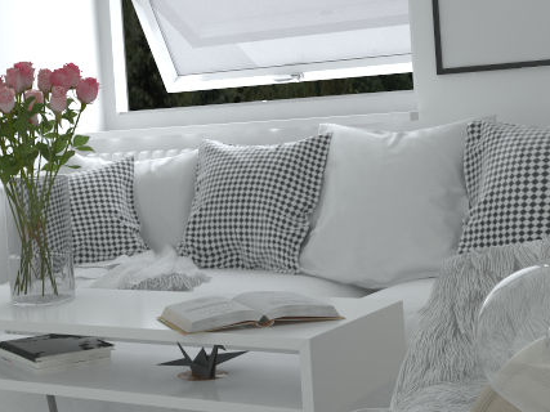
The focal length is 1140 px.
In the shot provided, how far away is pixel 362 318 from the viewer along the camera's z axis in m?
2.40

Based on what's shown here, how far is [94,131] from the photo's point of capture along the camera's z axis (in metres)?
4.67

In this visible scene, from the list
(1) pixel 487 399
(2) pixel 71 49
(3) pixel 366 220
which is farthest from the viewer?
(2) pixel 71 49

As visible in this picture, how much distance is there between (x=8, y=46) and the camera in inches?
165

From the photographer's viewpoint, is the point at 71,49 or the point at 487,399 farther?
the point at 71,49

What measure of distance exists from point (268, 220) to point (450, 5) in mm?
956

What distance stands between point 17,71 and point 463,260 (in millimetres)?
1178

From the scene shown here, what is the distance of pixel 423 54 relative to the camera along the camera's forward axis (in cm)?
390

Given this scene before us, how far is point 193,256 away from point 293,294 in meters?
1.23

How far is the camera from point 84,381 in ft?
8.28

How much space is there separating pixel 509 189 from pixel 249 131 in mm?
1277

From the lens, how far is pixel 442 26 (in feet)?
12.6

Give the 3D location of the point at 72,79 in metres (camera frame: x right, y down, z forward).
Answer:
(-0.50, -0.32, 2.80)

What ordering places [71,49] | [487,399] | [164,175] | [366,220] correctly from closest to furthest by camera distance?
[487,399], [366,220], [164,175], [71,49]

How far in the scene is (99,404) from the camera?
3330 mm

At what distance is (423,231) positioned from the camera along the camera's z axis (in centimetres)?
334

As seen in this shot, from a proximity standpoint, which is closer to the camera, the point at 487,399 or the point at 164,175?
the point at 487,399

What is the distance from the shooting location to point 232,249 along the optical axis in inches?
145

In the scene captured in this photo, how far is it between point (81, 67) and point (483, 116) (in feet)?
5.87

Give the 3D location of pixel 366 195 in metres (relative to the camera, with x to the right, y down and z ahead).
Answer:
(0.27, -0.03, 3.45)

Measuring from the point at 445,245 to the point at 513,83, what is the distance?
28.8 inches

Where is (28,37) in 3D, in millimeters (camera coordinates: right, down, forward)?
(-945, -647, 4307)
